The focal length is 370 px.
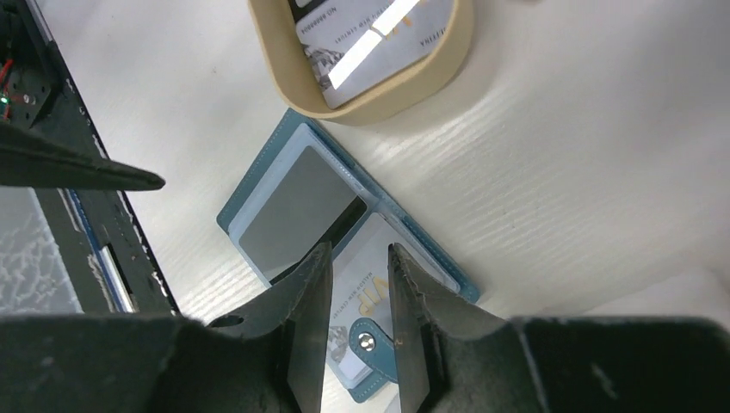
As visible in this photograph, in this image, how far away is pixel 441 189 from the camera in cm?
19.8

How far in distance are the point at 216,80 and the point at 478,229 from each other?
20.9 centimetres

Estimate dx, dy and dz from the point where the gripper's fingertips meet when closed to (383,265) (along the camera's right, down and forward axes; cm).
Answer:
(1.3, 1.5, 5.4)

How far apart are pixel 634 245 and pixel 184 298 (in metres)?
0.298

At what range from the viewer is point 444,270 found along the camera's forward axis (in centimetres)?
19.0

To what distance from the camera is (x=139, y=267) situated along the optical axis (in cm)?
31.8

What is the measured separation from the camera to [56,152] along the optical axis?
14.8cm

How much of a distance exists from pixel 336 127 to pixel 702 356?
8.20 inches

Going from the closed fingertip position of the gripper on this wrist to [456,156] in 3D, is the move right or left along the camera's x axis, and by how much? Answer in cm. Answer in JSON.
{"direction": "right", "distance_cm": 5.0}

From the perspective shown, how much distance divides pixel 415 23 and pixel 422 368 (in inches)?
6.96

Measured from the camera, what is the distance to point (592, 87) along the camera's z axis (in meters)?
0.166

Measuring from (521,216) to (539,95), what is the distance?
5.8cm

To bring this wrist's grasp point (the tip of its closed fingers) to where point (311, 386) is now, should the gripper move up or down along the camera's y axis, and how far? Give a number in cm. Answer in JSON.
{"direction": "down", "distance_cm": 2.6}

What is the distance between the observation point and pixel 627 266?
0.535 feet

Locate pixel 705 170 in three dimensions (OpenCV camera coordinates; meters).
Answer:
(0.139, -0.015, 0.150)

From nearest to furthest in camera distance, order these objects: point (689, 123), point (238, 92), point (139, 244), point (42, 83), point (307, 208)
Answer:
1. point (689, 123)
2. point (307, 208)
3. point (238, 92)
4. point (139, 244)
5. point (42, 83)

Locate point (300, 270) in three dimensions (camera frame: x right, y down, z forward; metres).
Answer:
(-0.019, 0.019, 0.111)

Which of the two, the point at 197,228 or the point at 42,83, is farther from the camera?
the point at 42,83

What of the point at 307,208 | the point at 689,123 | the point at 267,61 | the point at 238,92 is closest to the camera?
the point at 689,123

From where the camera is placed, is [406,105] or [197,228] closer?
[406,105]

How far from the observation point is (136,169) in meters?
0.168

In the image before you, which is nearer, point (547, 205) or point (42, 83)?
point (547, 205)

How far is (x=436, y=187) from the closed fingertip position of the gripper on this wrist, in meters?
0.071

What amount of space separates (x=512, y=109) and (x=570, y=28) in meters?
0.042

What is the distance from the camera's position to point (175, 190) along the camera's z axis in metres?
0.293

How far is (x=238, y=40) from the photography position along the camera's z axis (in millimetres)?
257

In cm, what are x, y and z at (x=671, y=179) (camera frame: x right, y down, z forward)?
(13.0, -1.2, 15.5)
